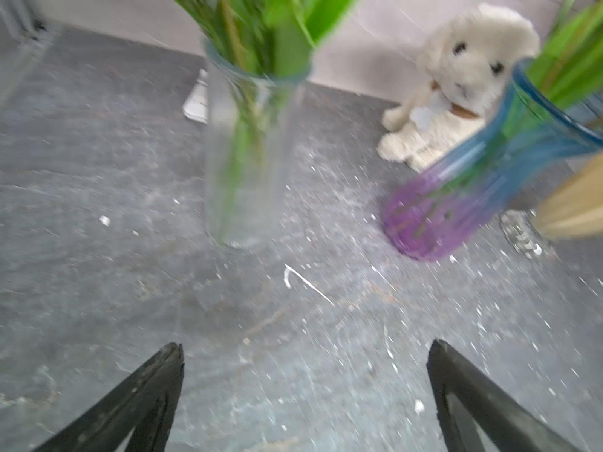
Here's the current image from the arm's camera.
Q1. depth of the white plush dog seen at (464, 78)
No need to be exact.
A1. Approx. 31 cm

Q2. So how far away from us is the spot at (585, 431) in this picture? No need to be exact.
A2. Approx. 30 cm

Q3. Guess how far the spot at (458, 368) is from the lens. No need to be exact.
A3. Approx. 8 cm

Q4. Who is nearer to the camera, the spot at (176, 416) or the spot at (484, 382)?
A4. The spot at (484, 382)

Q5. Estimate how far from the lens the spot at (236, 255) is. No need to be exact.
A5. Approx. 29 cm

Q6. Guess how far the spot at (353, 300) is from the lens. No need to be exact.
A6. Approx. 31 cm

